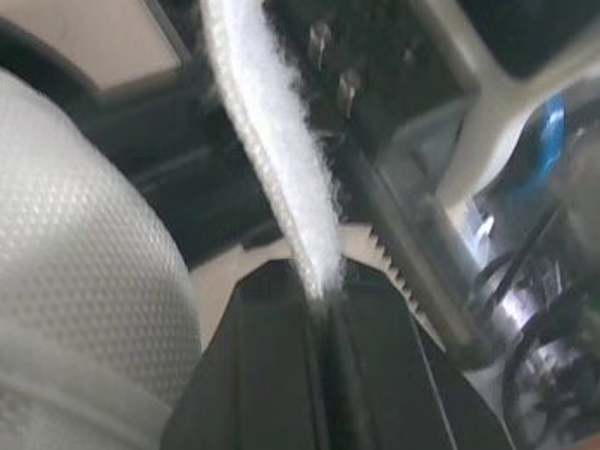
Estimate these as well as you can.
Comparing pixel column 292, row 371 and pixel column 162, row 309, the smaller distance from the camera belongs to pixel column 292, row 371.
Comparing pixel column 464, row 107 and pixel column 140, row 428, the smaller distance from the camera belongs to pixel column 140, row 428.
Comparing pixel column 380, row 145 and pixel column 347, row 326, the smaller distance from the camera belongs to pixel column 347, row 326.
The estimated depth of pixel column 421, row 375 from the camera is 7 cm.
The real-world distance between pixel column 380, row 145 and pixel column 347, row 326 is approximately 5 cm.
